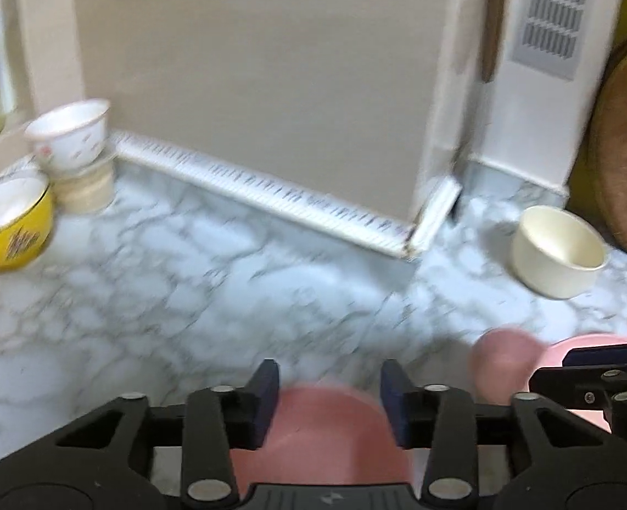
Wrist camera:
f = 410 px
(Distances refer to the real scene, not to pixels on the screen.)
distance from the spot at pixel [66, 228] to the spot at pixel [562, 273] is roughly 572 millimetres
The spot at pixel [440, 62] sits 260 millimetres from the camera.
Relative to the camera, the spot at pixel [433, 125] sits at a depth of 292 millimetres.
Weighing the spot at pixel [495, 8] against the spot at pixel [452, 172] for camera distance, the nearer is the spot at pixel [495, 8].
